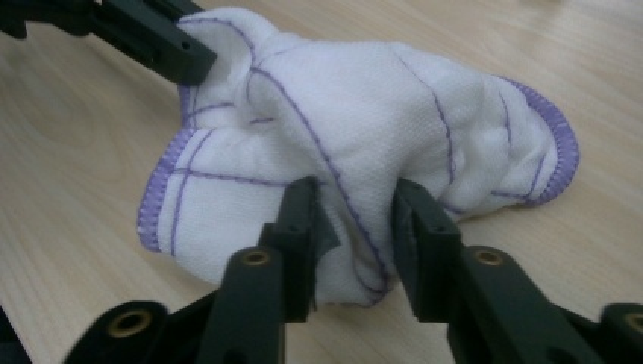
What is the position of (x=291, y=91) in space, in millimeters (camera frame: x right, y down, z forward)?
(-8, -26, 95)

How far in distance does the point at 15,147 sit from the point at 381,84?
0.183m

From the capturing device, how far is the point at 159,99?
170 millimetres

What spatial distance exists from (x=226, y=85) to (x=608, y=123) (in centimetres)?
16.5

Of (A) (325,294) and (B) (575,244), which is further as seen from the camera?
(B) (575,244)

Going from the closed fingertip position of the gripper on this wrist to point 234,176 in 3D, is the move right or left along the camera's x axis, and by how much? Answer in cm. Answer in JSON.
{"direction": "left", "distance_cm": 3.4}

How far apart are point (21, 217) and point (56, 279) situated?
0.038 meters

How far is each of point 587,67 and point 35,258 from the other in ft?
0.868

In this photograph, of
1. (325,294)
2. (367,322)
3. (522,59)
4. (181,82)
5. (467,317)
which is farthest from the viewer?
(522,59)

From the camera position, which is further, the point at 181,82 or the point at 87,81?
the point at 87,81

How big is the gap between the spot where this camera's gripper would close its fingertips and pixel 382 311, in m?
0.042

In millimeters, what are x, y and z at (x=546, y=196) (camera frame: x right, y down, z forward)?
(86, 5, 124)

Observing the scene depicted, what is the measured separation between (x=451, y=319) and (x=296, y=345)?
0.202 ft

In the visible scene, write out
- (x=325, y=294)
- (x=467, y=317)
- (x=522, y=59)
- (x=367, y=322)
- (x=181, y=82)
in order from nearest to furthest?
1. (x=467, y=317)
2. (x=325, y=294)
3. (x=367, y=322)
4. (x=181, y=82)
5. (x=522, y=59)

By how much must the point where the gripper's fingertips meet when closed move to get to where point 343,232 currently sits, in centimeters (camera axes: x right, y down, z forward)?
(-0.3, 0.7, -2.6)

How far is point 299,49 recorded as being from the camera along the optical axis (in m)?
0.094

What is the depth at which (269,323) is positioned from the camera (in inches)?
1.96

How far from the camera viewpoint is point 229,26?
12.6 centimetres

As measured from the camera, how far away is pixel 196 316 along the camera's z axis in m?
0.062

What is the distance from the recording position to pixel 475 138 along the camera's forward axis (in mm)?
106

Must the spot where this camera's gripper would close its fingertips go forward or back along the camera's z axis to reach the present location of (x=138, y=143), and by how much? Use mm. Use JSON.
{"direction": "forward", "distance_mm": 46}

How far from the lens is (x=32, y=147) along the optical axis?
0.533 feet

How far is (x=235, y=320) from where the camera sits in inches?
1.98

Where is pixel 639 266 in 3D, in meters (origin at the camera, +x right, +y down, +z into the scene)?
(0.113, 0.030, 0.117)

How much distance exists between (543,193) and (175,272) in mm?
145

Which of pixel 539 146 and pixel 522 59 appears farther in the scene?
pixel 522 59

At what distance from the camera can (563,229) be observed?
12.5 centimetres
